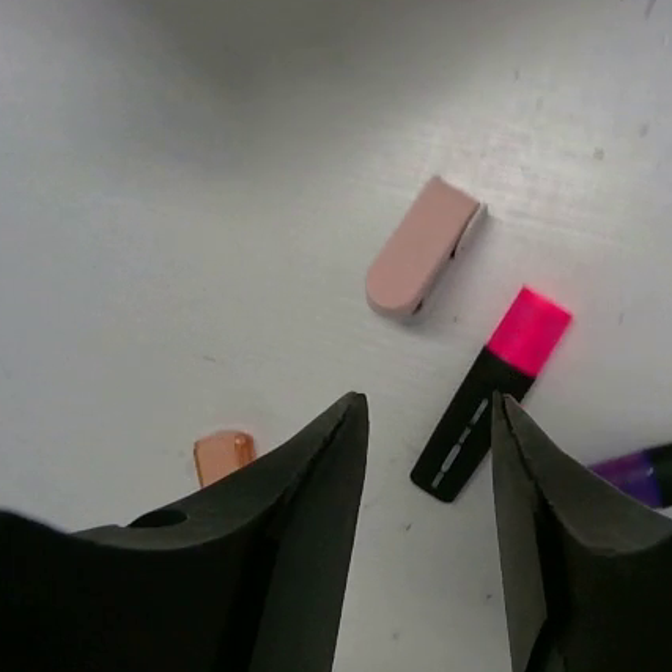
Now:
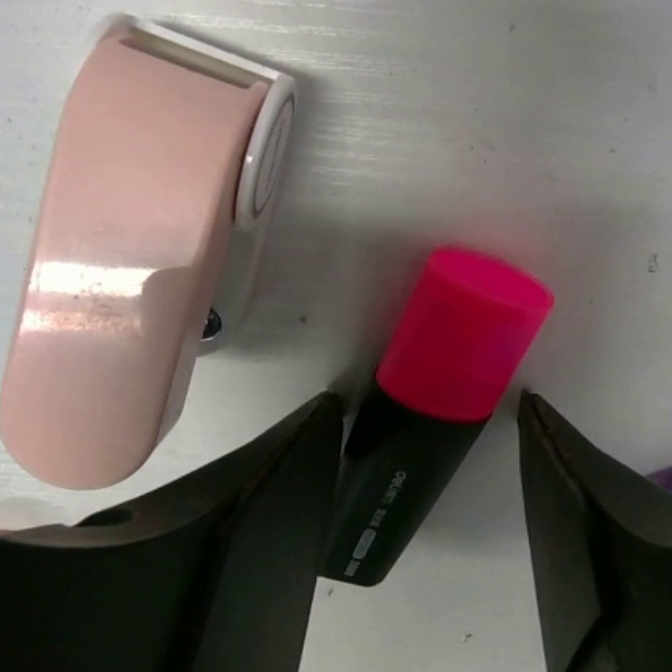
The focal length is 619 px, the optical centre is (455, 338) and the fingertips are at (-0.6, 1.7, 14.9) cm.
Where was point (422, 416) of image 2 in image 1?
[504, 363]
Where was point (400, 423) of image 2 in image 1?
[492, 366]
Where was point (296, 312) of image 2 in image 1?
[453, 315]
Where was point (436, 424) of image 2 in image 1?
[510, 369]
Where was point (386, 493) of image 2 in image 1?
[473, 415]
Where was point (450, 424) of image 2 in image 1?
[517, 371]
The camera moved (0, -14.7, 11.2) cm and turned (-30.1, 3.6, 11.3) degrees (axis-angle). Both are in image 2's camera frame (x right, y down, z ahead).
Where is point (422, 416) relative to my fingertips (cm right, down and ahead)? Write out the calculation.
Match in image 1: (504, 363)
Lens distortion: small
With the camera's turn undone = (504, 363) rotated by (30.1, -3.6, -11.3) degrees = (437, 7)
Parallax in y = 7 − 416 = -409 px
Pixels from centre = 7 − 338 = -331 px
Depth = (focal length × move down − pixels from centre × move ahead) ÷ parallax = (619 × (-14.7) − (-331) × 11.2) ÷ (-409) = (-9099.3 − (-3707.2)) ÷ (-409) = -5392.1 ÷ (-409) = 13.2 cm
Right of the camera = (x − centre x) × depth ÷ focal length = (422 − 455) × 13.2 ÷ 619 = -0.7 cm
Down from the camera = (y − centre y) × depth ÷ focal length = (416 − 338) × 13.2 ÷ 619 = 1.7 cm
From the fingertips = (right, down, depth) − fingertips = (-0.7, 1.7, 13.2) − (-0.6, 1.7, 14.9) = (-0.1, 0.0, -1.7) cm
Is that point where the fingertips would close? maybe
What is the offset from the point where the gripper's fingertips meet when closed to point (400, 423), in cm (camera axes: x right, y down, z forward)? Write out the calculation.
Match in image 1: (492, 366)
Lens distortion: small
With the camera's turn undone = (492, 366) rotated by (30.1, -3.6, -11.3) degrees = (424, 13)
Parallax in y = 13 − 423 = -410 px
Pixels from centre = 13 − 338 = -325 px
Depth = (focal length × move down − pixels from centre × move ahead) ÷ parallax = (619 × (-14.7) − (-325) × 11.2) ÷ (-410) = (-9099.3 − (-3640)) ÷ (-410) = -5459.3 ÷ (-410) = 13.3 cm
Right of the camera = (x − centre x) × depth ÷ focal length = (400 − 455) × 13.3 ÷ 619 = -1.2 cm
Down from the camera = (y − centre y) × depth ÷ focal length = (423 − 338) × 13.3 ÷ 619 = 1.8 cm
From the fingertips = (right, down, depth) − fingertips = (-1.2, 1.8, 13.3) − (-0.6, 1.7, 14.9) = (-0.6, 0.1, -1.6) cm
Is that point where the fingertips would close? maybe
